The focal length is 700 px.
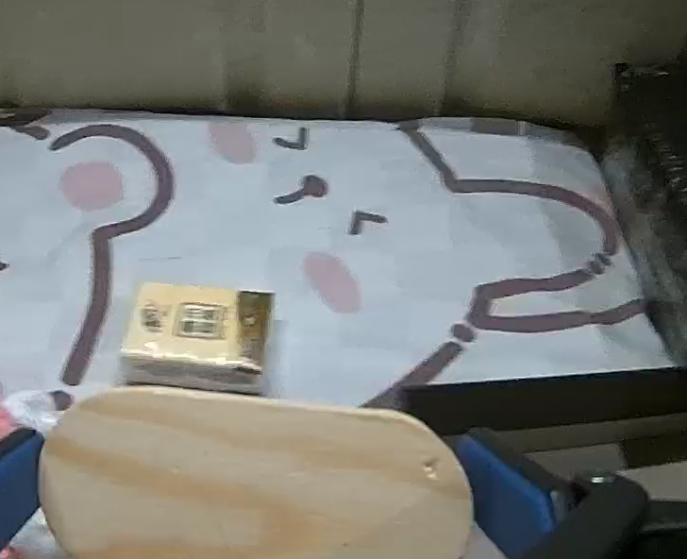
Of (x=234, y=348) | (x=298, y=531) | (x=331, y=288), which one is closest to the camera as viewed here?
(x=298, y=531)

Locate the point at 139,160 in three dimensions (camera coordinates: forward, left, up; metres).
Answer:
(0.469, 0.141, 0.083)

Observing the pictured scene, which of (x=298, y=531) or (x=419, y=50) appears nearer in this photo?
(x=298, y=531)

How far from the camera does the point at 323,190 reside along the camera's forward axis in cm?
47.2

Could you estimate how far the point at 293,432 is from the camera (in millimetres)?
127

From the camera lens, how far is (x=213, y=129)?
49.3cm

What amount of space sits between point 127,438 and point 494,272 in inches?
13.67

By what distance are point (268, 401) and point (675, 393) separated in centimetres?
29.2

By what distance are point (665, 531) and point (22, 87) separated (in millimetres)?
522

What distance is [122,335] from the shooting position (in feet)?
1.253

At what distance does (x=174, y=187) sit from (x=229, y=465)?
35.9 centimetres

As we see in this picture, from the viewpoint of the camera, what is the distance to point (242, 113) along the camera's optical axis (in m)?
0.520

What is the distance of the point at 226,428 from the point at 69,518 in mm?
37

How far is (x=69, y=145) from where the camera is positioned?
18.54 inches

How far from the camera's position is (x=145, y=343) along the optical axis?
1.145ft

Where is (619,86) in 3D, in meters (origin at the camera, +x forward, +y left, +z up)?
(0.473, -0.204, 0.138)

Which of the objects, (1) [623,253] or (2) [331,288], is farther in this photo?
(1) [623,253]

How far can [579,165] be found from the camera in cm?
51.9

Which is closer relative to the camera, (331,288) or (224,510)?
(224,510)

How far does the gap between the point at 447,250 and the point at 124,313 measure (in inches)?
8.09

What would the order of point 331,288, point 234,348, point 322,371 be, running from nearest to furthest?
point 234,348
point 322,371
point 331,288

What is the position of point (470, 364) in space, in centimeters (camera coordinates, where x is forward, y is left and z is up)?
(39.6, -7.3, -4.8)

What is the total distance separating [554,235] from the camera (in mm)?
471
